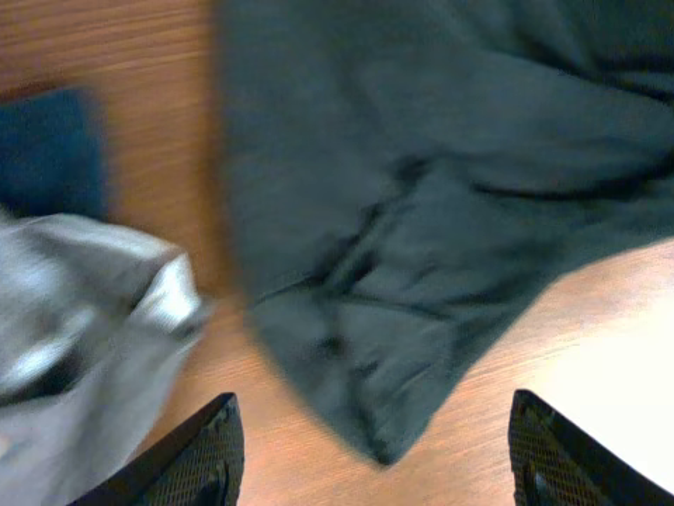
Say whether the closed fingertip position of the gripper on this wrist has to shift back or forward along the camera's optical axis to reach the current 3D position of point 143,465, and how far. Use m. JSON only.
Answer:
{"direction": "back", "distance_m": 0.028}

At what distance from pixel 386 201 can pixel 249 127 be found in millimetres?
91

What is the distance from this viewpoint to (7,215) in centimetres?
25.0

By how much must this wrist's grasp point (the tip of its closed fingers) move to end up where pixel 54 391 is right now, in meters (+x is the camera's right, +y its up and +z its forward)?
(-0.122, -0.022, 0.099)

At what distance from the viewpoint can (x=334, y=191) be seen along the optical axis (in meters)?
0.275

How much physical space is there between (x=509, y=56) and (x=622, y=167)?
10.2cm

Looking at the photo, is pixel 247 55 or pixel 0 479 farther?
pixel 247 55

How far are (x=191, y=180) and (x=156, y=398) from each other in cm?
12.1

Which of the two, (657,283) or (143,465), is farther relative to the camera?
(657,283)

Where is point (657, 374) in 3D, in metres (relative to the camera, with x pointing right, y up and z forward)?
(0.220, -0.084, 0.292)

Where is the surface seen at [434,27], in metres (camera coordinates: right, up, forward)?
(0.059, 0.135, 0.269)

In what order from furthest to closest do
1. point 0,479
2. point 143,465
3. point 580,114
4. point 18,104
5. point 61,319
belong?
point 580,114, point 18,104, point 61,319, point 0,479, point 143,465

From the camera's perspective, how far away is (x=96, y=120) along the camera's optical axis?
10.31 inches

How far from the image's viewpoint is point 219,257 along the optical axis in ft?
0.907

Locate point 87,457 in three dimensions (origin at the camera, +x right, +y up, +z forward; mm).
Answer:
(-112, -93, 216)

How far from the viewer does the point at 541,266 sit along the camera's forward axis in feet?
0.914

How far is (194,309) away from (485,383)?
0.184 m

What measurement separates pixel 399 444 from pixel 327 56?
0.241 m

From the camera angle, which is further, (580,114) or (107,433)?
(580,114)

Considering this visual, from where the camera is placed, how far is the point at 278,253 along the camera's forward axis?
27.6 cm

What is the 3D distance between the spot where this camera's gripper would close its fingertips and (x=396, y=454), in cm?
21.5

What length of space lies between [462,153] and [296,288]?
0.428 feet

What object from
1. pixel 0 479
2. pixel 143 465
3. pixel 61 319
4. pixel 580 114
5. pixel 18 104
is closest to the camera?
pixel 143 465

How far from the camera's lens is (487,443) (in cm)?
29.2

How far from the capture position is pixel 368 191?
27.6cm

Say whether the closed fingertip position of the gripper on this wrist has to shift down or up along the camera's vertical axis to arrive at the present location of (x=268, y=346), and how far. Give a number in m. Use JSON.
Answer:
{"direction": "down", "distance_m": 0.023}

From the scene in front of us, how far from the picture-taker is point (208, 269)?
10.90 inches
